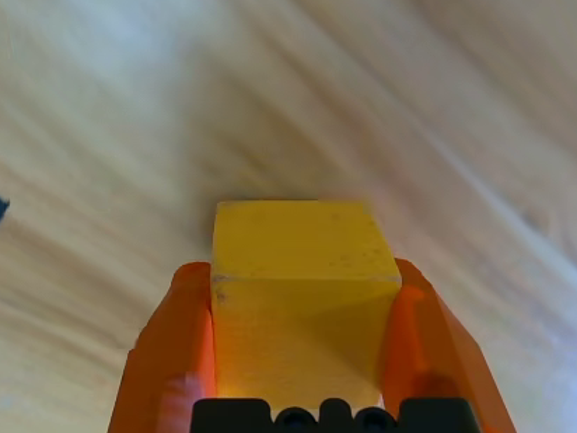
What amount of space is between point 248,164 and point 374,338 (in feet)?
0.181

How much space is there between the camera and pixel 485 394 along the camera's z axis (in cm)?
9.6

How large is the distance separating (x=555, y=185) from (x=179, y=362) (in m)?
0.114

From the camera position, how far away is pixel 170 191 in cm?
14.8

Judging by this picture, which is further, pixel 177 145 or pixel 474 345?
pixel 177 145

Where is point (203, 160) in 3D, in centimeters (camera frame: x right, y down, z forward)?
(-2.2, -1.5, 14.4)

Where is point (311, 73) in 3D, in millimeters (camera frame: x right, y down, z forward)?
(5, -34, 134)

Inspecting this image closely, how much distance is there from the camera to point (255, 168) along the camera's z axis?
5.77 inches

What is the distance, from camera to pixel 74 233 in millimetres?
154

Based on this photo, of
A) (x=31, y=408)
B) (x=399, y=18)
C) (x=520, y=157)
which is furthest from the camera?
(x=31, y=408)

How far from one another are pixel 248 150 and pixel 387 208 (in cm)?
4.2

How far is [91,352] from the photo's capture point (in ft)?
0.584

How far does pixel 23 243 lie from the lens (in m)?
0.154

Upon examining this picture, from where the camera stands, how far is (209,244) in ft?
0.519

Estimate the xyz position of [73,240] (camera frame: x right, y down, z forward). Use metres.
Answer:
(-0.061, 0.007, 0.155)

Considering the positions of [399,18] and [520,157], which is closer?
[399,18]

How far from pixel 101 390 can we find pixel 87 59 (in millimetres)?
115

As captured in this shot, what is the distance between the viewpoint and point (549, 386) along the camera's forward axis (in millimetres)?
200

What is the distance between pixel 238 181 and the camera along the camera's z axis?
0.148 metres

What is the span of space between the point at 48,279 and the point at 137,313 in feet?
0.094

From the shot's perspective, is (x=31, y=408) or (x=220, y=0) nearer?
(x=220, y=0)

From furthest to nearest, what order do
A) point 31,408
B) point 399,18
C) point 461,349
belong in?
point 31,408 > point 399,18 > point 461,349

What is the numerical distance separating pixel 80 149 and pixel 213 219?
0.129ft
